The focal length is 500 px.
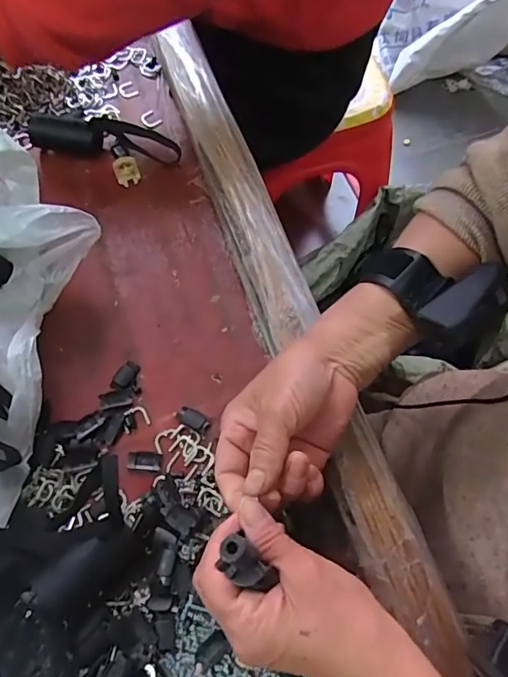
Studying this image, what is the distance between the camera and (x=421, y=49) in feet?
4.14

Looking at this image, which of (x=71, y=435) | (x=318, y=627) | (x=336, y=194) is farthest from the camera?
(x=336, y=194)

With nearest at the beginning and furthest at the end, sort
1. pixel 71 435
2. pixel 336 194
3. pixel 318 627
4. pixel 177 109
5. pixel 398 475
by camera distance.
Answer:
pixel 318 627 → pixel 71 435 → pixel 398 475 → pixel 177 109 → pixel 336 194

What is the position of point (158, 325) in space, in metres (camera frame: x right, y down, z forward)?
(-0.078, -0.010, 0.406)

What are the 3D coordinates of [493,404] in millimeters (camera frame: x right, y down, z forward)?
(187, 51, 395)

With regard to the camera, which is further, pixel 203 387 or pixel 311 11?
pixel 311 11

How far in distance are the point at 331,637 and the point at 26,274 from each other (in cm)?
32.6

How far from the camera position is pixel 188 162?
47.6 centimetres

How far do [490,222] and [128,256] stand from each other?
283 mm

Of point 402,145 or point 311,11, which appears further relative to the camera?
point 402,145

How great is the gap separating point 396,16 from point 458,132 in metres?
0.35

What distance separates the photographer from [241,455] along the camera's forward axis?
304mm

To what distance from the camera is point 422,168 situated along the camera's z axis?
140.8 cm

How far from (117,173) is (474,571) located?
1.407ft

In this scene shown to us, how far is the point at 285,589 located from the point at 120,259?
295 millimetres

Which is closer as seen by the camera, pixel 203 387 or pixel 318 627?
pixel 318 627

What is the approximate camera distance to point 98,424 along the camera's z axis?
0.37 metres

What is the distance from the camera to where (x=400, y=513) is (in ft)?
1.10

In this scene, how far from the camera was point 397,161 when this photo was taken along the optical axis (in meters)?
1.40

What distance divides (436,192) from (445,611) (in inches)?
10.73

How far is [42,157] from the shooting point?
47.0 centimetres

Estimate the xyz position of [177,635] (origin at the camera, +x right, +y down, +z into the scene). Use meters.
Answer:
(-0.047, 0.182, 0.304)

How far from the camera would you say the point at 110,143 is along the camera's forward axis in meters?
0.48
